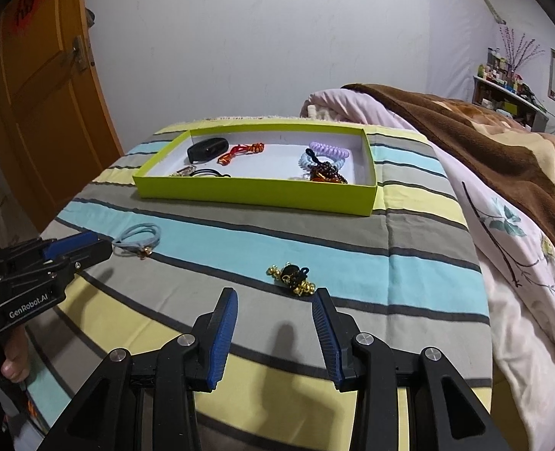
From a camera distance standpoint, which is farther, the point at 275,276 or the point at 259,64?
the point at 259,64

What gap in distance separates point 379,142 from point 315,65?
3.701ft

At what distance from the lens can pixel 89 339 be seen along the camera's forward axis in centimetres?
13.2

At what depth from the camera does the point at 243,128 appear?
33.6 cm

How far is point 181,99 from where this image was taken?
1102 millimetres

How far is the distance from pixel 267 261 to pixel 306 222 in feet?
0.18

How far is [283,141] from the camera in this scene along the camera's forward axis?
333 mm

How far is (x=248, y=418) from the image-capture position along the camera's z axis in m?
0.10

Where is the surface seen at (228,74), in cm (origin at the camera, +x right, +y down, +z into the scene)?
(-26.1, -82.4, 106.9)

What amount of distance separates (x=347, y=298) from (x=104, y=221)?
11.65 inches

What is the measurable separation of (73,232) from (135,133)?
1.21 meters

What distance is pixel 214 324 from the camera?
0.09m

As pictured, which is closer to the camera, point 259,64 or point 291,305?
point 291,305

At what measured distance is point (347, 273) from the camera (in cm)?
16.8

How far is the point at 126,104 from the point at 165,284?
1367 millimetres

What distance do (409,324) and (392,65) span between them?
1.67m

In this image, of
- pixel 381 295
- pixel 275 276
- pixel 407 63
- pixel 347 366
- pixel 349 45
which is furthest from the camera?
pixel 407 63

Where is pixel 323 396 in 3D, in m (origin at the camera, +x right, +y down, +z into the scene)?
(0.027, 0.098, 0.107)

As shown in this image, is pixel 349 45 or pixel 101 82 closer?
pixel 101 82

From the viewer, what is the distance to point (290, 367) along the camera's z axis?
4.85 inches

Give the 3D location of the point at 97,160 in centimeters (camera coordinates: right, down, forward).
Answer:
(-87.4, -33.2, 86.5)

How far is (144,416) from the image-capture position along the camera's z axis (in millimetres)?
94

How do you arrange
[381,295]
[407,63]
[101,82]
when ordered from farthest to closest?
[407,63] → [101,82] → [381,295]
